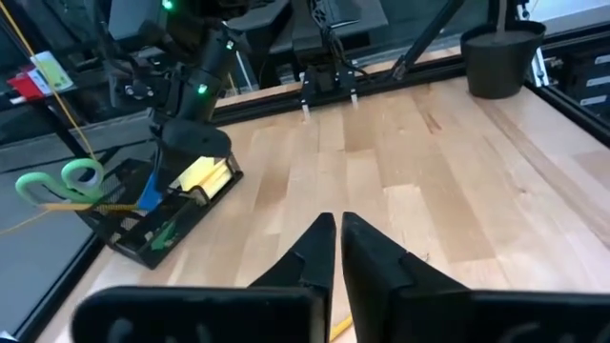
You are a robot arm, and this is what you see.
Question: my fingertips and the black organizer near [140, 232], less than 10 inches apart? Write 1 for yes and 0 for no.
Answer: 0

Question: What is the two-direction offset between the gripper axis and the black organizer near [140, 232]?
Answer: 9.9 inches to the left; 6.8 inches down

